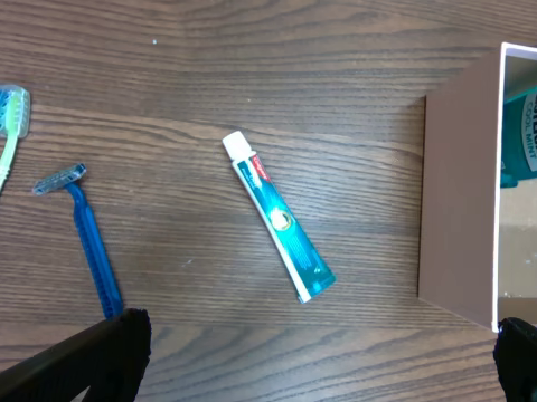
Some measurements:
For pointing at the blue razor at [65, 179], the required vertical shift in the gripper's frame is down.
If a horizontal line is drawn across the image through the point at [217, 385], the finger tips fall above it.
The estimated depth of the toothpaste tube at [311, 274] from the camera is 29.2 cm.
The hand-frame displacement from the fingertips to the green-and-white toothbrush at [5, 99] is 21.9 cm to the left, 2.6 cm up and 18.4 cm forward.
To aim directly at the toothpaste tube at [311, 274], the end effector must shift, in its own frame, down.
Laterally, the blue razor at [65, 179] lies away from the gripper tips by 17.7 cm to the left.
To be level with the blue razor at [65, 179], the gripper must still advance 16.1 cm.
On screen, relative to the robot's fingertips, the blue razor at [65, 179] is higher.
